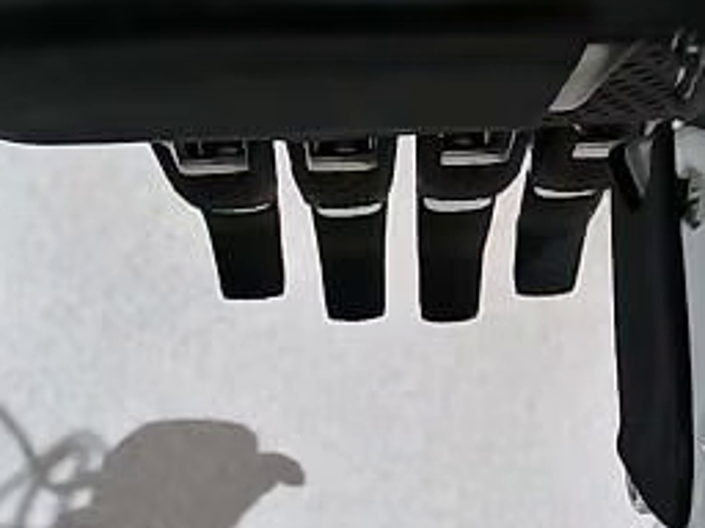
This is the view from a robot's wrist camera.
1. Between the surface at (x=15, y=501) and the surface at (x=337, y=422), how far is it?
18.9cm
2. Would the surface at (x=23, y=218) be more than 40cm from the camera in this shot? Return a boolean.
true
3. Which is nearer to the camera, would you say: the surface at (x=15, y=501) or the surface at (x=6, y=160)?
the surface at (x=15, y=501)
